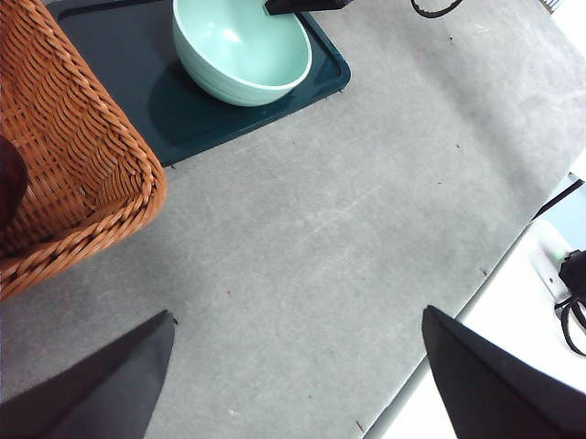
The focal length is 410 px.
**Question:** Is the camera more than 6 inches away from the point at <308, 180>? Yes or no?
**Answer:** Yes.

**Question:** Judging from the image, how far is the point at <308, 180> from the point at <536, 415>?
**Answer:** About 12.8 inches.

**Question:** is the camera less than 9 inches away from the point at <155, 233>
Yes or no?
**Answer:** No.

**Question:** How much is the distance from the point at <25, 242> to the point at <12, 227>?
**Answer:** About 0.5 inches.

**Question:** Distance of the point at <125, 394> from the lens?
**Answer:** About 3.7 inches.

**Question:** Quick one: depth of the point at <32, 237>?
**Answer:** About 10.4 inches.

